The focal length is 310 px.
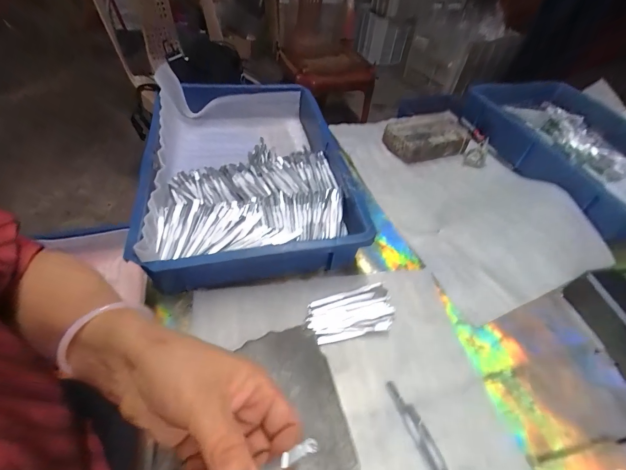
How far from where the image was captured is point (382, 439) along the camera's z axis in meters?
0.301

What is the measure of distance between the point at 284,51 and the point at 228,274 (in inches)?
52.38

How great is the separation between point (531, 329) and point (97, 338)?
0.470 meters

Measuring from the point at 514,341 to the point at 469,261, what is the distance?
0.117 m

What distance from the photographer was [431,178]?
606 mm

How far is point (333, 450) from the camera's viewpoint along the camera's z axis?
24.8 cm

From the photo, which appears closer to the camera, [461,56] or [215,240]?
[215,240]

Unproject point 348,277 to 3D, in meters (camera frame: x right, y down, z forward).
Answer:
(0.049, 0.058, 0.420)

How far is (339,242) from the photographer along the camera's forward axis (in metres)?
0.367

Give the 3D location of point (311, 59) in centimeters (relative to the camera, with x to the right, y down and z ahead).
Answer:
(-0.8, -90.0, 157.2)

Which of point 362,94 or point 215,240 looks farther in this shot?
point 362,94

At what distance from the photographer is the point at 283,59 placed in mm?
1414

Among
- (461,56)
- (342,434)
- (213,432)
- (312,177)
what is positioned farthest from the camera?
(461,56)

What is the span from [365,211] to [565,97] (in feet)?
2.375

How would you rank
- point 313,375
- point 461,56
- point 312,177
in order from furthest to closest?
point 461,56 → point 312,177 → point 313,375

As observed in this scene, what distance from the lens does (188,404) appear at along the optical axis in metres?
0.170

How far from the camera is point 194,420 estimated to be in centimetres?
16.6

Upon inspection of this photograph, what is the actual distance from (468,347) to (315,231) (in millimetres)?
236

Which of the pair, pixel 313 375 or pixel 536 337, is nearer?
pixel 313 375

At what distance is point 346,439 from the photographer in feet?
0.828

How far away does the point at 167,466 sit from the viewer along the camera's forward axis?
230 millimetres

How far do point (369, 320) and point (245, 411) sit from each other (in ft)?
0.695

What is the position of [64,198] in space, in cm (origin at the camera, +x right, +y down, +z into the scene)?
(-105.5, -15.7, 129.8)
